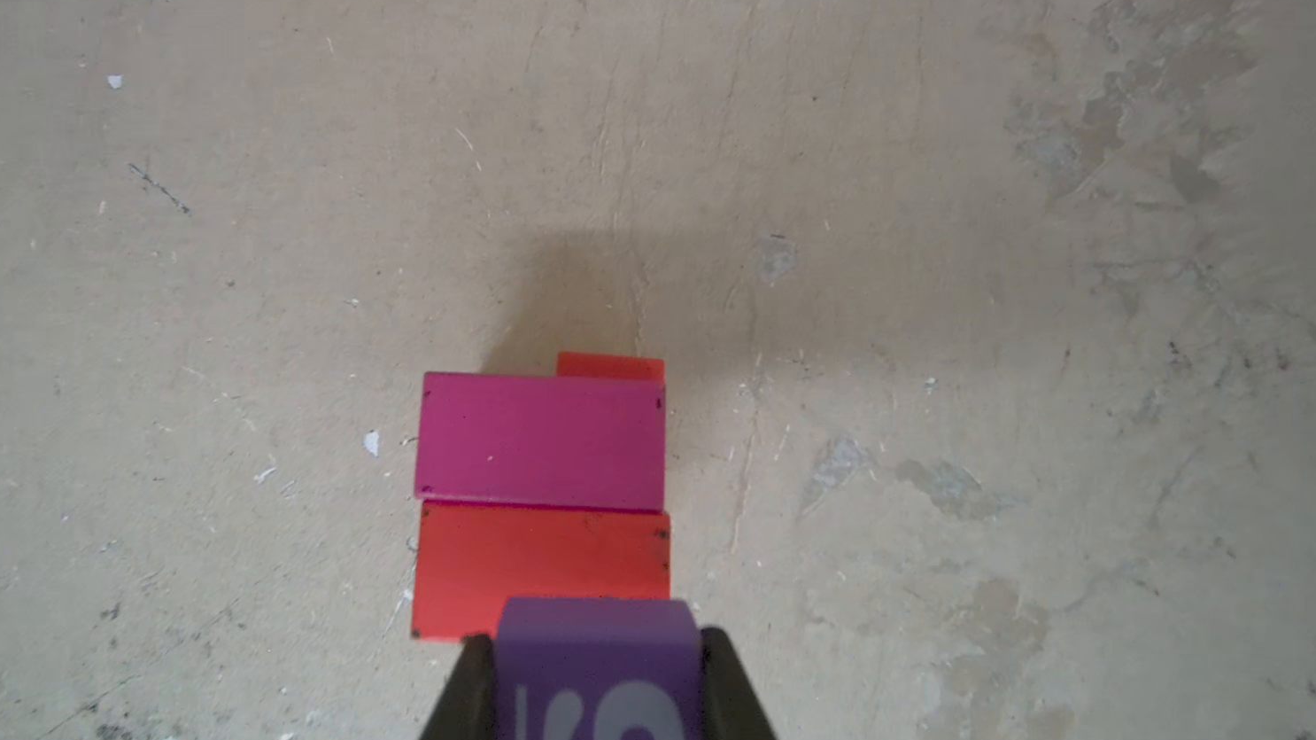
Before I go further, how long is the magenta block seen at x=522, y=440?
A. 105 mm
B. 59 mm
B.
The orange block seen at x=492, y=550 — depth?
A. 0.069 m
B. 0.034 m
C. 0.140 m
C.
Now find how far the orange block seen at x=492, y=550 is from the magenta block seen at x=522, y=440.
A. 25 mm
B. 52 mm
A.
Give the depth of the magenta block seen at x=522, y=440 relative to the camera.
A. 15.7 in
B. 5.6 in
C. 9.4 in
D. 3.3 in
B.
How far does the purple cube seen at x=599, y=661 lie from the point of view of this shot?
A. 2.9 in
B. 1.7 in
A.
